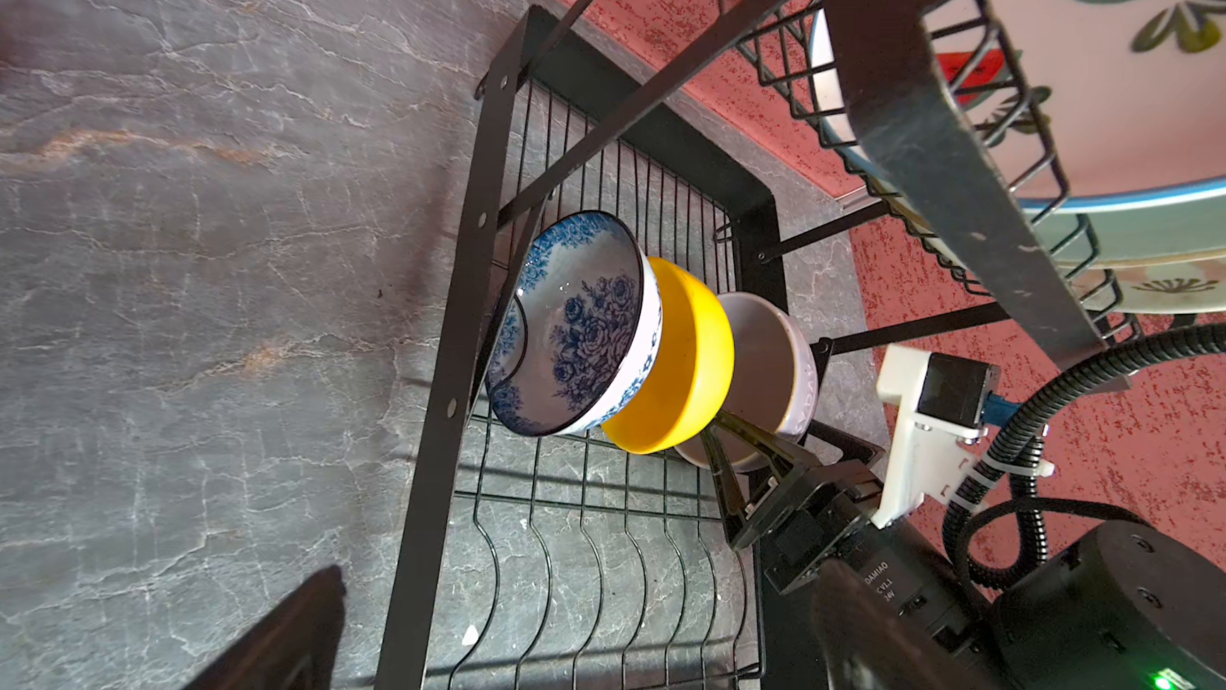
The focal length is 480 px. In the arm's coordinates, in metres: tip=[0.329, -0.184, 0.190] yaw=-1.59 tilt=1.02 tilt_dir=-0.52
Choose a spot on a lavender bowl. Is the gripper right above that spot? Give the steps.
Lavender bowl: at (766, 363)
Going straight down, the gripper lands at: (342, 556)
Offset right in the picture ≈ 0.212 m
Offset up in the picture ≈ 0.101 m
Picture right, in the arm's axes = (cos(yaw), sin(yaw)) = (cos(-1.59), sin(-1.59)) = (-0.019, -1.000)
Picture up, in the arm's axes = (-sin(yaw), cos(yaw)) = (1.000, -0.019)
Move = offset right × picture right + offset up × picture up = 0.212 × (-0.019, -1.000) + 0.101 × (1.000, -0.019) = (0.097, -0.214) m
New position = tip + move = (0.329, -0.184) + (0.097, -0.214) = (0.426, -0.398) m
Length of the move = √(0.097² + (-0.214)²) = 0.235 m
Lined up (within 0.02 m)? 0.235 ≥ 0.02, so no
